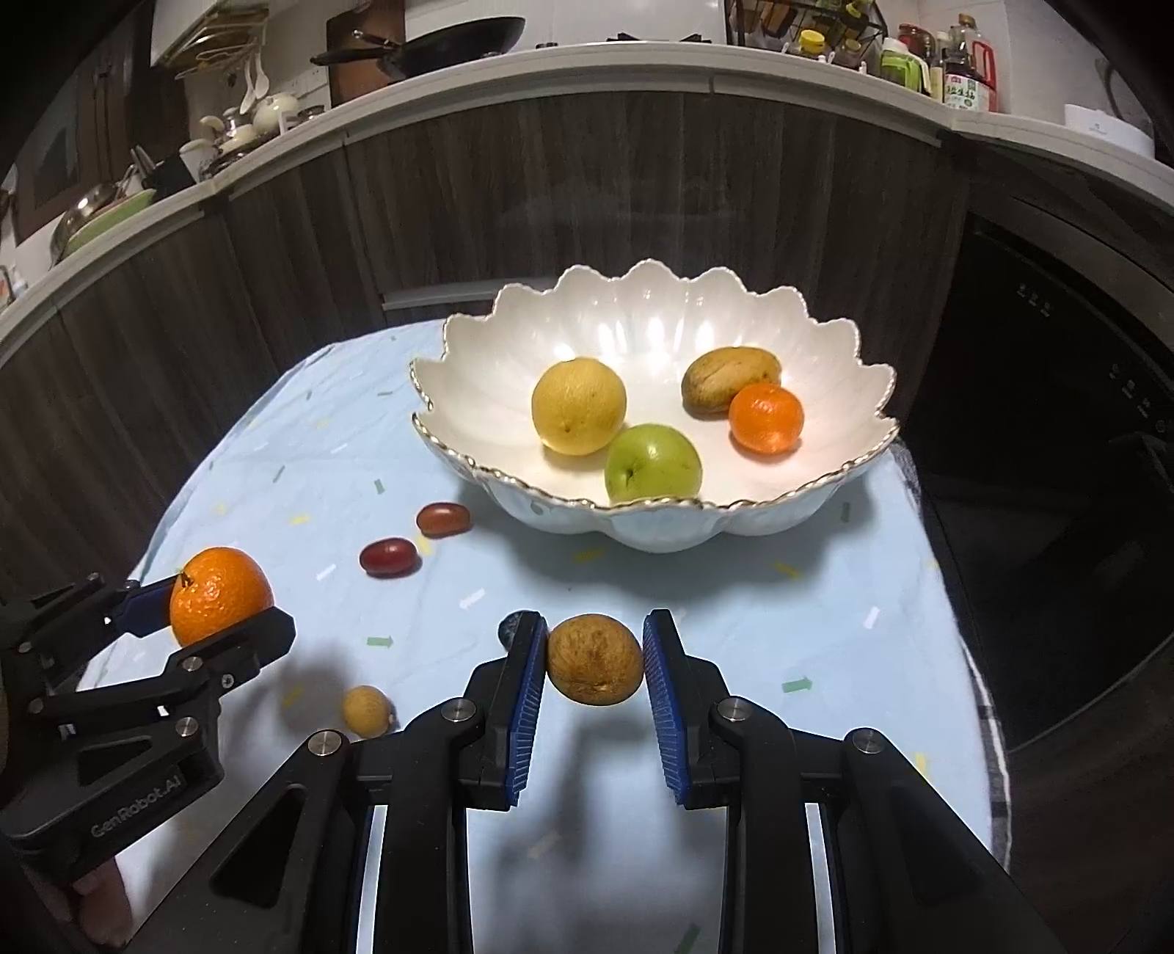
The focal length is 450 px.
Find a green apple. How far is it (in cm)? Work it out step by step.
Pixel: (650, 459)
Opposite edges: (605, 465), (698, 457)
Size in the image = √((698 - 605)² + (465 - 457)²) = 93 px
Physical size ≈ 4.4 cm
Distance = focal length × physical size / size in the image = 450 × 4.4 / 93 = 21.3 cm
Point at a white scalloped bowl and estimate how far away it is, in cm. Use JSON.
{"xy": [646, 323], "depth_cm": 35.0}
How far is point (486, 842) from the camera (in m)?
0.13
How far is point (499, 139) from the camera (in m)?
0.49
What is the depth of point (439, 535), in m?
0.24
